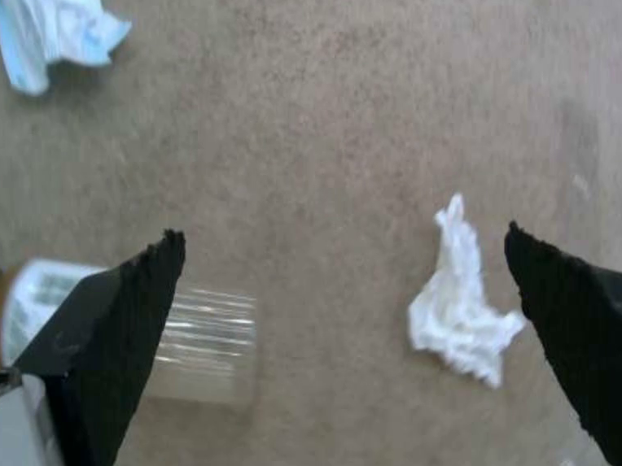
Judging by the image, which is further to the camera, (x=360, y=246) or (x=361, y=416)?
(x=360, y=246)

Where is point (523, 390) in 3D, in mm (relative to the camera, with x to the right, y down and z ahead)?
(171, 95, 314)

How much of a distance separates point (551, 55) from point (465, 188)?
266mm

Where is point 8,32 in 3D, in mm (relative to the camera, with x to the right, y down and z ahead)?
(-234, -117, 313)

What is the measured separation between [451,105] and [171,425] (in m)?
0.368

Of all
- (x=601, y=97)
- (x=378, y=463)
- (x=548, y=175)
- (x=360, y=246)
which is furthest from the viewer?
(x=601, y=97)

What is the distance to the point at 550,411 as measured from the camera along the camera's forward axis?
31.2 centimetres

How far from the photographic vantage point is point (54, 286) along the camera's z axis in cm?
21.6

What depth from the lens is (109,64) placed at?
0.353 m

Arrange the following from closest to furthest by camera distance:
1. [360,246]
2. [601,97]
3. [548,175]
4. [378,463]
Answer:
1. [378,463]
2. [360,246]
3. [548,175]
4. [601,97]

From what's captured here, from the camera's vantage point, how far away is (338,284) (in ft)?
1.037

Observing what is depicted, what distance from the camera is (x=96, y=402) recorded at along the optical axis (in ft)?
0.255

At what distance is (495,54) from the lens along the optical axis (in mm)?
503

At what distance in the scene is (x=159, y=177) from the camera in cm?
31.8

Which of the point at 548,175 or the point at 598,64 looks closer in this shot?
the point at 548,175

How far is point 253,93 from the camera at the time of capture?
1.244ft

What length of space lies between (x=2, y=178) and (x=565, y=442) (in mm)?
448

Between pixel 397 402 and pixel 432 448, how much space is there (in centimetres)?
3.3

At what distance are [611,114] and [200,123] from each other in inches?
20.14

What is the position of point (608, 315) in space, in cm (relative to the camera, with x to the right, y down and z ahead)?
(6.4, 1.3, 8.4)

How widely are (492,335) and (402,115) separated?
0.634 feet

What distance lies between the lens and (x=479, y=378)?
12.16 inches
